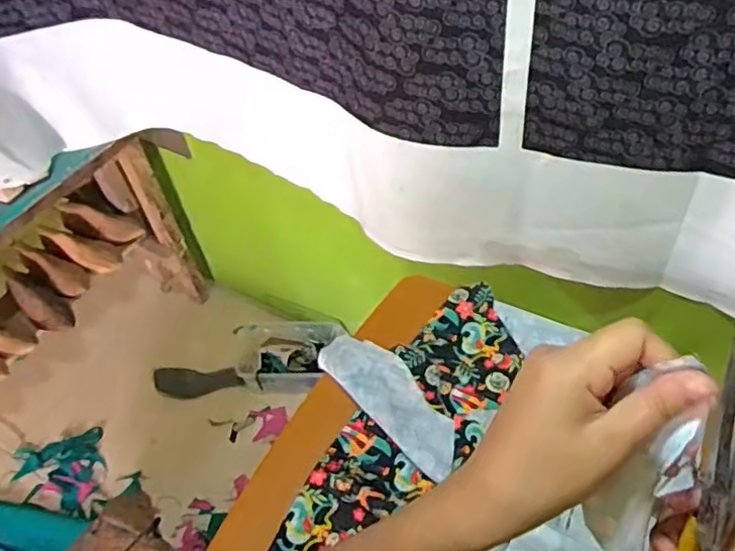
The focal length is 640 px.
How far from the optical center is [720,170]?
73.0 centimetres

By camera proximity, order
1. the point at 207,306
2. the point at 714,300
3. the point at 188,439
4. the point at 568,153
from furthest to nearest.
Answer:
the point at 207,306, the point at 188,439, the point at 714,300, the point at 568,153

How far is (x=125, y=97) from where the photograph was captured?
54.06 inches

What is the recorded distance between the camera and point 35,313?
1450 mm

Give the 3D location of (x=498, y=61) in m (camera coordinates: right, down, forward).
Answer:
(0.151, -0.247, 0.728)

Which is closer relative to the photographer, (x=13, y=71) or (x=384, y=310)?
(x=384, y=310)

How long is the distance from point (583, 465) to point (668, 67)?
1.780 ft

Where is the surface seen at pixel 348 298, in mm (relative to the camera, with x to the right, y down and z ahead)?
(-43, 54, 1544)

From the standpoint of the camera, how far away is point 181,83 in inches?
57.23

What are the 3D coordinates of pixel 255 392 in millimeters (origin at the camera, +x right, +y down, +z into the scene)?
(-258, 272, 1522)

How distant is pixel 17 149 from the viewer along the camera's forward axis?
1.114 m

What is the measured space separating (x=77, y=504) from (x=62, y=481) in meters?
0.065

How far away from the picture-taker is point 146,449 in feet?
4.830

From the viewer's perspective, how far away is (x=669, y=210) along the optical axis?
0.808m

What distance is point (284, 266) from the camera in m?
1.569

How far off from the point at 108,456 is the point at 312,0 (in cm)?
111.8

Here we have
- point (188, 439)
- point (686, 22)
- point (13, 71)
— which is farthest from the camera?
point (188, 439)

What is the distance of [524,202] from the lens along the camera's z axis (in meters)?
0.868

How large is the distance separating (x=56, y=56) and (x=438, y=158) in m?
0.779

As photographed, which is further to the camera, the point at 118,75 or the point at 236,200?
the point at 236,200

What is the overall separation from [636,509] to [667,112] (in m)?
0.537

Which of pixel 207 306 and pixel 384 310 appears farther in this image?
pixel 207 306

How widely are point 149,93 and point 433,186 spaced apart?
80.7 cm
